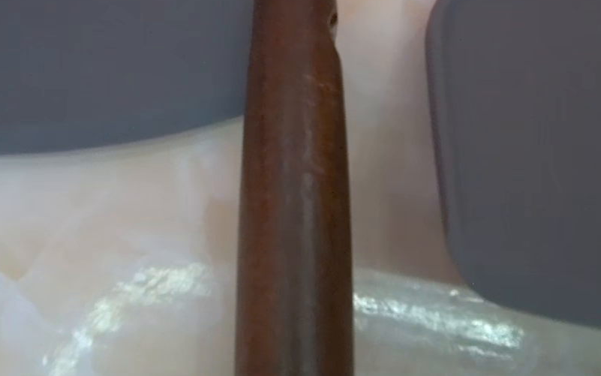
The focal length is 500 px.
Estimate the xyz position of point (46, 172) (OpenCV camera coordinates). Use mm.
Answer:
(-58, -4, 114)

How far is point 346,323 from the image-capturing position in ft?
0.286

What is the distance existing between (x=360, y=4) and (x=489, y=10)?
0.032 meters

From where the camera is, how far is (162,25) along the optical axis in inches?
4.63

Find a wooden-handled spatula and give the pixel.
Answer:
(294,180)

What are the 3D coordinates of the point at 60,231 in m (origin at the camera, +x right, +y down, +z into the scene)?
(-0.054, 0.009, 0.113)

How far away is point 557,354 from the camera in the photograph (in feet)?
0.393

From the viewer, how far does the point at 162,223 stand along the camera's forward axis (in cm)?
11.5

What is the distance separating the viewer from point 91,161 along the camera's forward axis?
0.115m

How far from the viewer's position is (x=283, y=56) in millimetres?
95

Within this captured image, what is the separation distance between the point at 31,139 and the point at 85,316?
0.039m

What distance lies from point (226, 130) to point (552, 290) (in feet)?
0.266

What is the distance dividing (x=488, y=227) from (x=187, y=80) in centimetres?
7.6

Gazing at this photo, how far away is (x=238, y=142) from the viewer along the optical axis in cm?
11.9

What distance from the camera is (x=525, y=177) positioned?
0.119 metres
